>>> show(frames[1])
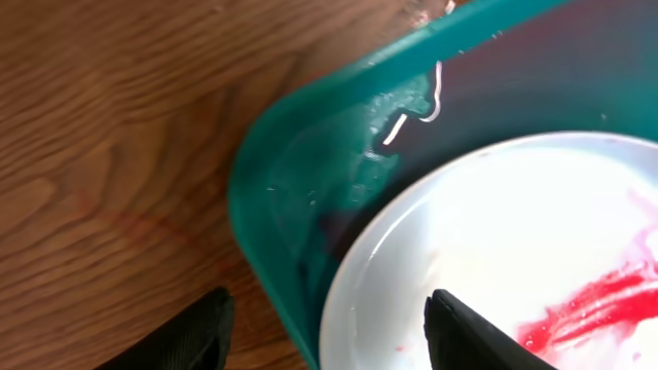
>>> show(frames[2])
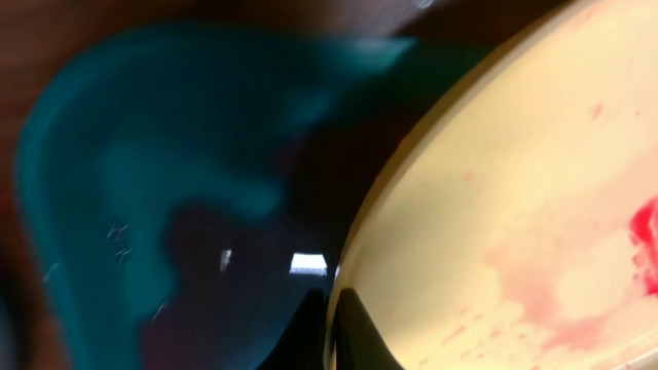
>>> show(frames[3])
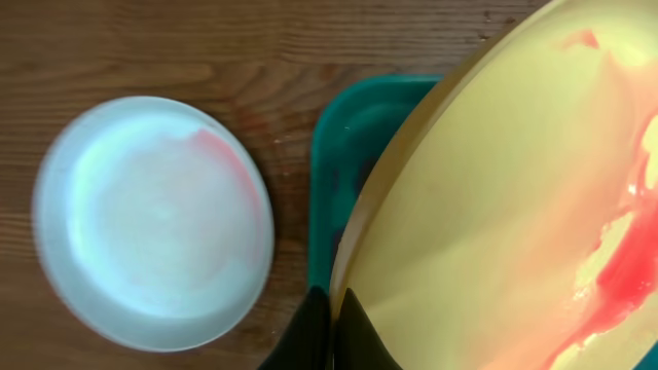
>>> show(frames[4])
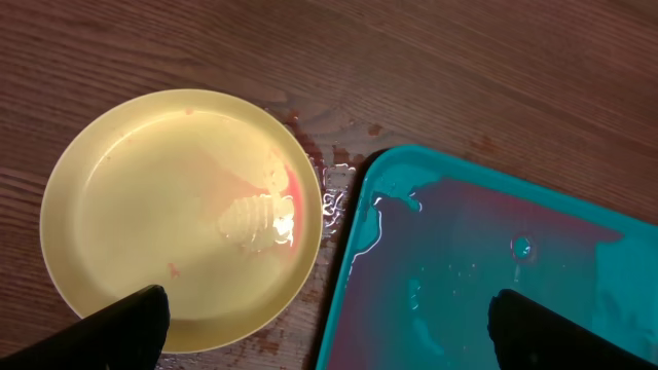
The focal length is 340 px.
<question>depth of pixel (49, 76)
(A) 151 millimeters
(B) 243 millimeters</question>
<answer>B</answer>
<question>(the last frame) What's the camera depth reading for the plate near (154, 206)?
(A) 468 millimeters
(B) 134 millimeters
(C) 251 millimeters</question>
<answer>C</answer>
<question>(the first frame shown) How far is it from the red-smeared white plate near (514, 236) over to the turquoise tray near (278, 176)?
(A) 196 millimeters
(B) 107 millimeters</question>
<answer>B</answer>
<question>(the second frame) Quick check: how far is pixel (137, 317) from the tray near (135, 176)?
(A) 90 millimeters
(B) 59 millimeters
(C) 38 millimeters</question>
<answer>B</answer>
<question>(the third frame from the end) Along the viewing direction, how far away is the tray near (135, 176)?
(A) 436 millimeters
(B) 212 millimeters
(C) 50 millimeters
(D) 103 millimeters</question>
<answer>D</answer>
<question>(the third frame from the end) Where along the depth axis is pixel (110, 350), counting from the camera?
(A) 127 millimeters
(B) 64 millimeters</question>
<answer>A</answer>
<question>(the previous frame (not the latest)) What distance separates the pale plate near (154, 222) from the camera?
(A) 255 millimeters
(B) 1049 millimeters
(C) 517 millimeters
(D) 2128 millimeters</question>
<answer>A</answer>
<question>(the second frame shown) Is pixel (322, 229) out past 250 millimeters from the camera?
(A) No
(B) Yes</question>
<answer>A</answer>
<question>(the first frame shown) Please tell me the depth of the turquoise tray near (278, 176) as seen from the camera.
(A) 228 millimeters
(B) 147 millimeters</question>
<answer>B</answer>
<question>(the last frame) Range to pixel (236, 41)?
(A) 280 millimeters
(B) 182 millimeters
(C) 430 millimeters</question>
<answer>A</answer>
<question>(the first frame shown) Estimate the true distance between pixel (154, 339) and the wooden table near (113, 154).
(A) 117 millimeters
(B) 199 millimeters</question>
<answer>A</answer>
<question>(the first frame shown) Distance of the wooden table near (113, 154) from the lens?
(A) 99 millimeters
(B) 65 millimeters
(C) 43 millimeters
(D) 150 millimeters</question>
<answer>D</answer>
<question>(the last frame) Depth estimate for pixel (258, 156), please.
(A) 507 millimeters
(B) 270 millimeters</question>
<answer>B</answer>
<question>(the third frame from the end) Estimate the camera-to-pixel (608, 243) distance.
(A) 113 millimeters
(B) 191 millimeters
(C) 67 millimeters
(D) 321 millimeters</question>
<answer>A</answer>
